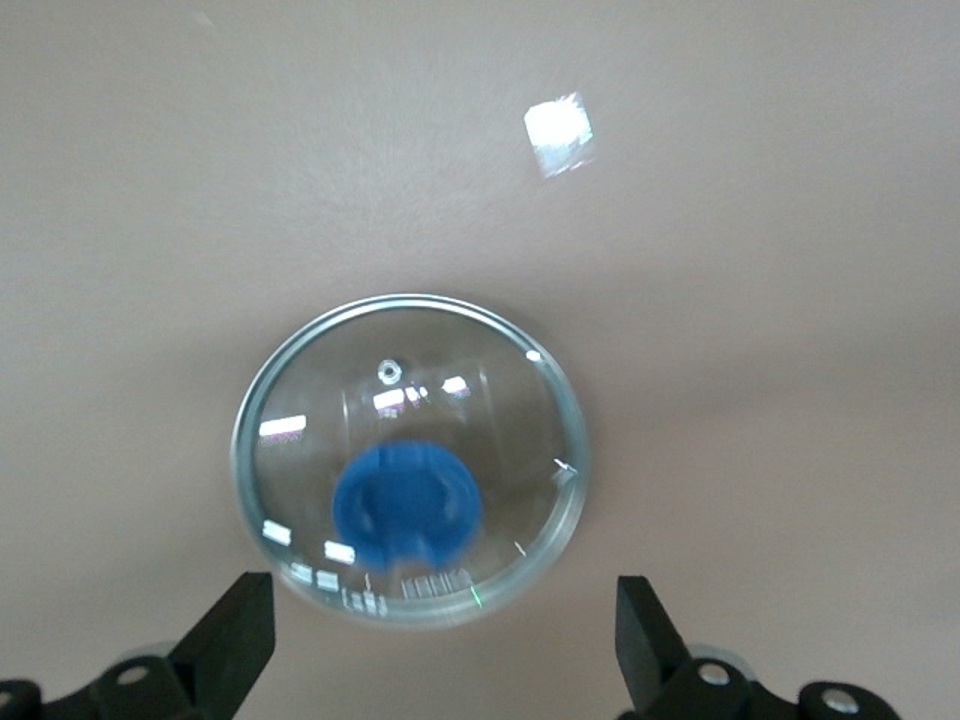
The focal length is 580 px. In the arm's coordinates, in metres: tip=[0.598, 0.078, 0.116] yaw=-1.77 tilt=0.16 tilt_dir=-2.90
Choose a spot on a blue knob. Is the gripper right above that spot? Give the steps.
Blue knob: at (405, 503)
Spot straight below the gripper: (446, 480)
Gap right in the picture ≈ -0.017 m
Gap up in the picture ≈ -0.008 m
Picture right, in the arm's axes = (cos(yaw), sin(yaw)) = (cos(-1.77), sin(-1.77)) = (-0.198, -0.980)
Picture up, in the arm's axes = (-sin(yaw), cos(yaw)) = (0.980, -0.198)
Move = gap right × picture right + gap up × picture up = -0.017 × (-0.198, -0.980) + (-0.008) × (0.980, -0.198) = (-0.004, 0.018) m
New position = tip + move = (0.598, 0.078) + (-0.004, 0.018) = (0.594, 0.096) m
Distance to move = √((-0.004)² + 0.018²) = 0.018 m
Lined up (within 0.02 m)? 0.018 < 0.02, so yes
